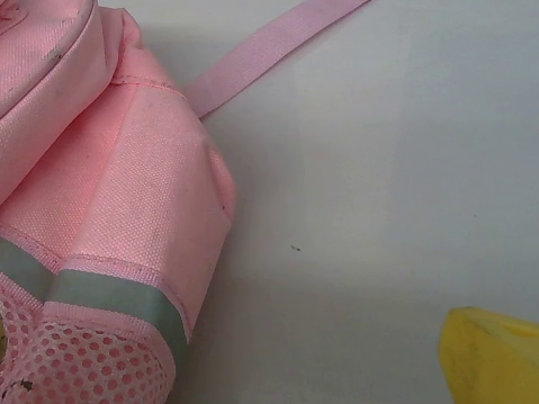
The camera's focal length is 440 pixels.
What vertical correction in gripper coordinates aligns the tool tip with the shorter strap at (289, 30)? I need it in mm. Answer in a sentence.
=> Go 26 mm up.
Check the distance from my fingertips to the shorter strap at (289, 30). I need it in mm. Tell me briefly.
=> Close to 220 mm.
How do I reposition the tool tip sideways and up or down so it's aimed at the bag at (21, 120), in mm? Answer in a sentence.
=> That's 61 mm left and 25 mm up.
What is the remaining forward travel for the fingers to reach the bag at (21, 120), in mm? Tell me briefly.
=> Still 58 mm.
